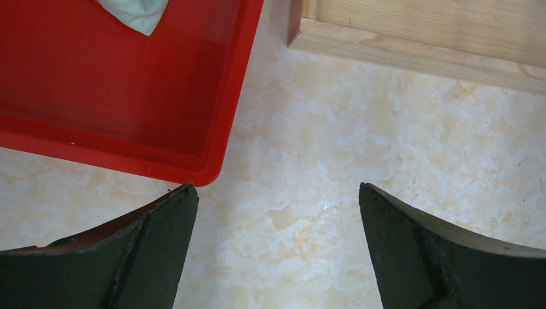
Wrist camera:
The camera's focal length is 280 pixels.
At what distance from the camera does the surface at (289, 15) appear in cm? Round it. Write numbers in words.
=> Thirty-three centimetres.
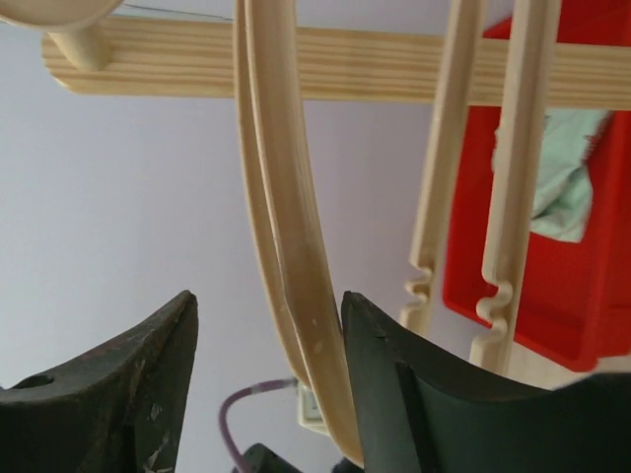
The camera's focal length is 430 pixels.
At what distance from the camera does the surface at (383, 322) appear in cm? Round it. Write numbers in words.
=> Eleven centimetres.
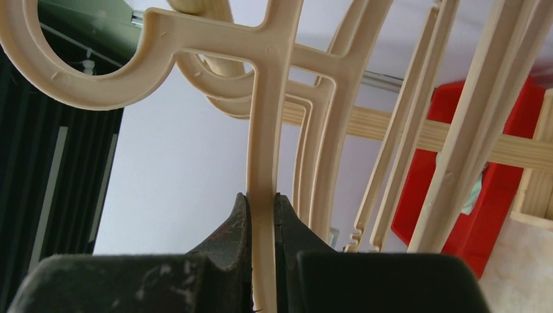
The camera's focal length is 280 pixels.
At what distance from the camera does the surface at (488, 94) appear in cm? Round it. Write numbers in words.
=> Thirteen centimetres.
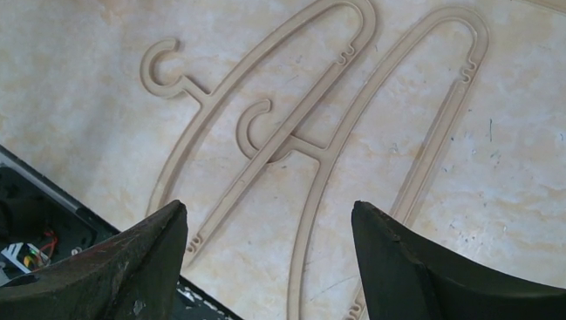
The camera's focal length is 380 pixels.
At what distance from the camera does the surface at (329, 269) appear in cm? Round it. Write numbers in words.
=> Forty-four centimetres.
